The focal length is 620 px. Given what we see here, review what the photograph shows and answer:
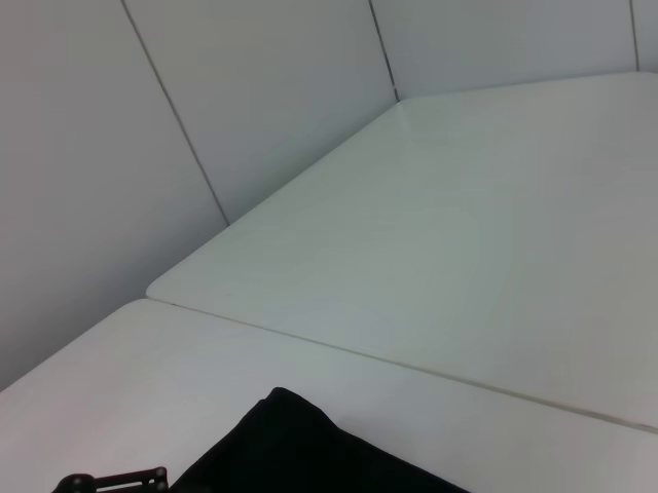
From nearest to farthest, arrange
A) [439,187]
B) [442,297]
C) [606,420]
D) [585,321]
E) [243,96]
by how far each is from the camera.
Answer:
1. [606,420]
2. [585,321]
3. [442,297]
4. [439,187]
5. [243,96]

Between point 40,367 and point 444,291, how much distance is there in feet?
1.457

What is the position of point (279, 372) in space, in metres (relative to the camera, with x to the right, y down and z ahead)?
(-0.046, 0.103, 0.518)

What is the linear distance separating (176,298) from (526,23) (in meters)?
0.599

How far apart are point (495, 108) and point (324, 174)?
0.261 metres

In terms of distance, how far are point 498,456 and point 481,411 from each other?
0.040 meters

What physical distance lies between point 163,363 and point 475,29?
2.138 feet

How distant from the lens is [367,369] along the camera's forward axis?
1.584ft

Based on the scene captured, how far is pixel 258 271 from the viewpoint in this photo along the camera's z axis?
70.0 centimetres

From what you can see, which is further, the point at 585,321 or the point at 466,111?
the point at 466,111

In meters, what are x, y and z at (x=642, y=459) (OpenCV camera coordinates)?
(0.165, 0.113, 0.337)

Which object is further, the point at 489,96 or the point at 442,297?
the point at 489,96

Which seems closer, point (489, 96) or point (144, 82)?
point (144, 82)

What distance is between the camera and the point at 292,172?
0.961m

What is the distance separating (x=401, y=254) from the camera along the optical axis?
623mm

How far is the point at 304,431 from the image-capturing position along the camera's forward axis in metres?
0.415

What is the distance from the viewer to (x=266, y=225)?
811 millimetres

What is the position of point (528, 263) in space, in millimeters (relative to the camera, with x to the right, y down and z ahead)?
(166, 13, 534)

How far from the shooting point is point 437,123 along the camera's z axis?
0.927 m

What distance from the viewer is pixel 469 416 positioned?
405 mm

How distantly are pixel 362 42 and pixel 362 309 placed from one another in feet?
1.937

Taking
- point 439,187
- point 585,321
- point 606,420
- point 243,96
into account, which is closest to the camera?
point 606,420

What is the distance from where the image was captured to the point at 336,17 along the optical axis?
3.151 feet
